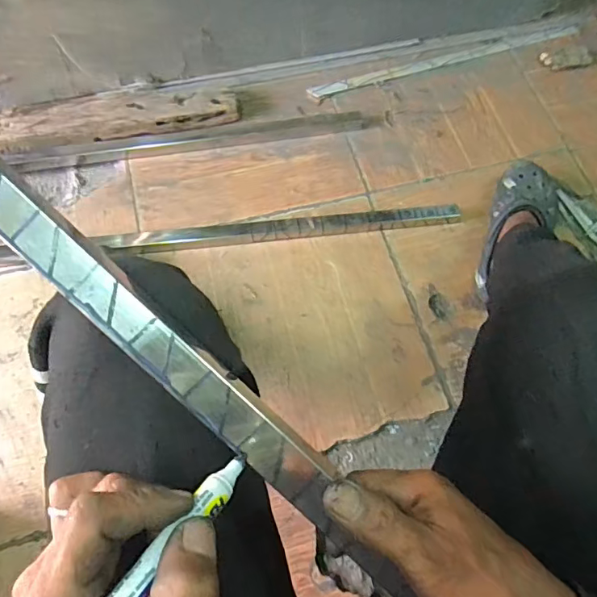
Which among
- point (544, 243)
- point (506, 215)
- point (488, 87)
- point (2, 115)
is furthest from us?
point (488, 87)

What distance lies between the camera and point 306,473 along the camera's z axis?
257 mm

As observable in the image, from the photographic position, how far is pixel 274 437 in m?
0.26

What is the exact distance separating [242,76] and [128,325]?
845 millimetres

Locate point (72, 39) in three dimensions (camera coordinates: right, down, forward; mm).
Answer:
(-414, -474, 897)

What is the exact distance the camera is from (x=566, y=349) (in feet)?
1.14

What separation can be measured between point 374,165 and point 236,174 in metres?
0.25

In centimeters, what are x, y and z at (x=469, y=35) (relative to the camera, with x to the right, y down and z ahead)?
(36.3, -55.8, 103.7)

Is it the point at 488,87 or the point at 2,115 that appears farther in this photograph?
the point at 488,87

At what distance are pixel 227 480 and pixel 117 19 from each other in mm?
958

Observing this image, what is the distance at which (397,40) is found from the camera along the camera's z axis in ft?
3.41

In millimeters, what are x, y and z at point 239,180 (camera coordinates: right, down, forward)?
(-107, -213, 883)

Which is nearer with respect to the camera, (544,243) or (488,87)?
(544,243)

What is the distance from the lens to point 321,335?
76.6 cm

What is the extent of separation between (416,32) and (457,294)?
60.5 cm

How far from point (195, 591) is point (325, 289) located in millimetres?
627

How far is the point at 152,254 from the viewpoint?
31.65 inches

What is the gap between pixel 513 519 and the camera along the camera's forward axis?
0.33 metres

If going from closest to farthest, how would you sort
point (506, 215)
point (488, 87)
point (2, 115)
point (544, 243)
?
point (544, 243), point (506, 215), point (2, 115), point (488, 87)

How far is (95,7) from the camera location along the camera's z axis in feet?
2.92

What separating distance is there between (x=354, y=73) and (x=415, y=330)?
1.827 feet

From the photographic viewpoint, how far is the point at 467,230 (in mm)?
852

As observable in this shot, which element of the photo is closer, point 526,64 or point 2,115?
point 2,115
